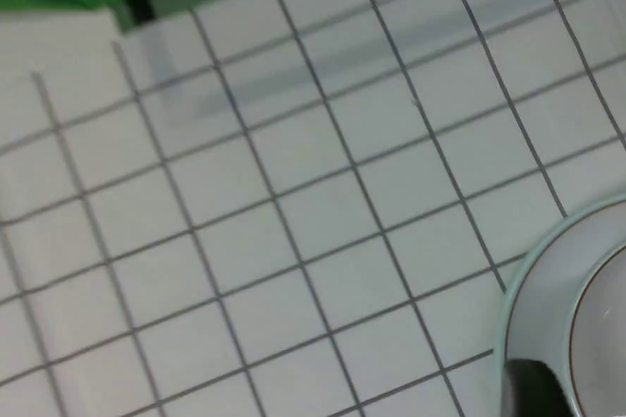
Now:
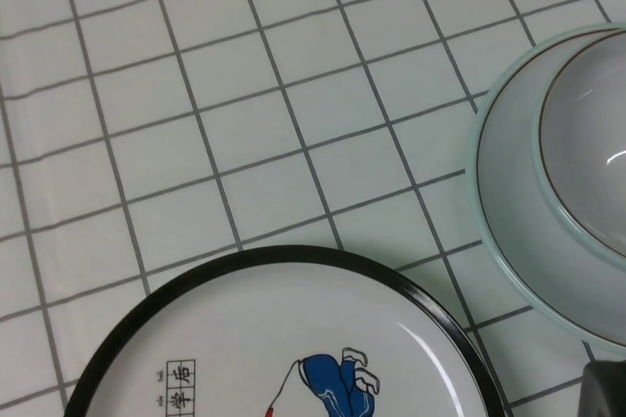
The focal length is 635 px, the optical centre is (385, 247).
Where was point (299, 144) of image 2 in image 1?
[323, 328]
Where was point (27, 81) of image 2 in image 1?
[51, 273]
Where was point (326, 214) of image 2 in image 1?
[355, 405]
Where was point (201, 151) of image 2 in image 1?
[229, 342]
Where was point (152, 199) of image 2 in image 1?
[185, 397]
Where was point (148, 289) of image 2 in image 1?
out of view
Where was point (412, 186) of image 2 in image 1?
[439, 370]
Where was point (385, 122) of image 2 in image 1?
[408, 299]
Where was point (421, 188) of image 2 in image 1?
[449, 372]
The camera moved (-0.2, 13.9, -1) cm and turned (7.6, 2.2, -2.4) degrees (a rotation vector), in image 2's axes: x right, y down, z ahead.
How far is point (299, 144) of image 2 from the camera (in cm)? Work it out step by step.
In image 1: (323, 328)
Lens distortion: small
Without the rotation = (323, 328) rotated by (-7.6, -2.2, 2.4) degrees = (291, 413)
Shift in y = 413 − 144 = 269 px
Pixels from centre = 413 − 247 = 166 px
Depth = (focal length × move down − pixels from centre × move ahead) ÷ shift = (635 × 13.9 − 166 × (-1)) ÷ 269 = (8826.5 − (-166)) ÷ 269 = 8992.5 ÷ 269 = 33.4 cm
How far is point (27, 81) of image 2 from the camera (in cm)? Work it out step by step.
In image 1: (51, 273)
Lens distortion: small
Without the rotation = (51, 273) rotated by (-7.6, -2.2, 2.4) degrees = (12, 345)
Shift in y = 345 − 81 = 264 px
Pixels from centre = 345 − 247 = 98 px
Depth = (focal length × move down − pixels from centre × move ahead) ÷ shift = (635 × 13.9 − 98 × (-1)) ÷ 264 = (8826.5 − (-98)) ÷ 264 = 8924.5 ÷ 264 = 33.8 cm
